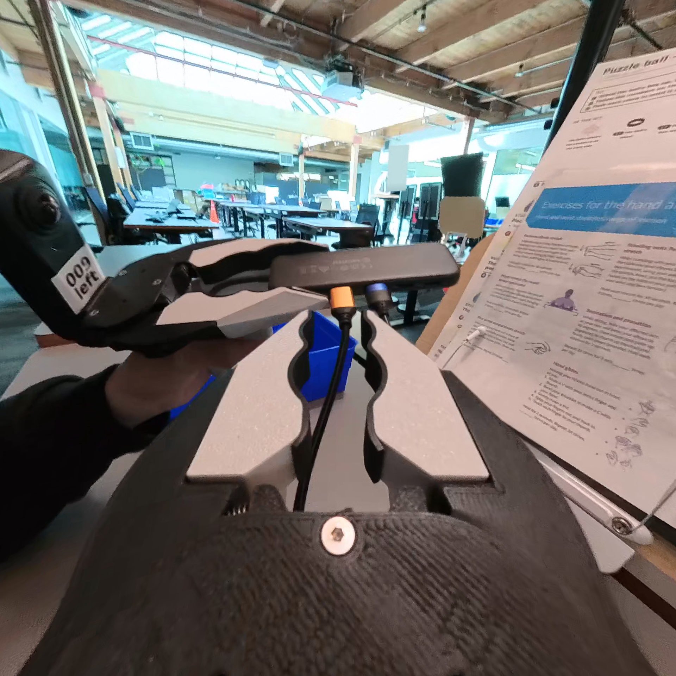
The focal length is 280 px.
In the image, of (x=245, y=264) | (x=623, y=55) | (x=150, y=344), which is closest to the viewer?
(x=150, y=344)

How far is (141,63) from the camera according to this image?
4652mm

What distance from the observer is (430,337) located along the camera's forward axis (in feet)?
1.335

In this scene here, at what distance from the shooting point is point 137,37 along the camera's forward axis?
422.5cm

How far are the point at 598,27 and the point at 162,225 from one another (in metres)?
2.881

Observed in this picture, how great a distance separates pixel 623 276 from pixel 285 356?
1.110 feet

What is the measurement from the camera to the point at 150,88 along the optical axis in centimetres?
488.8

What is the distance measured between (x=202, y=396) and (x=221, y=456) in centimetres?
2.3

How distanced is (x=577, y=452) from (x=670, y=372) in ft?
0.313

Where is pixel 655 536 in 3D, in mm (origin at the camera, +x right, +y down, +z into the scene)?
(236, 147, 211)

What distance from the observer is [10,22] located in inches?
149.33

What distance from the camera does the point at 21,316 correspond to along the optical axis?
241.8 cm

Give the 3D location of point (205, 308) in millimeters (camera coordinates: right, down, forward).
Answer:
(-78, -18, 167)

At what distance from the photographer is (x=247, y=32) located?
12.862 ft

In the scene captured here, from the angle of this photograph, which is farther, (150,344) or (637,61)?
(637,61)

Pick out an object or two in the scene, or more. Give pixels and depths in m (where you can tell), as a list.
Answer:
- blue bin (325,362): 0.452 m
- blue-ended cable (378,296)
- orange-ended cable (342,298)

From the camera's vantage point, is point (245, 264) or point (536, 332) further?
point (536, 332)

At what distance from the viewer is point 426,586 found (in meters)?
0.044
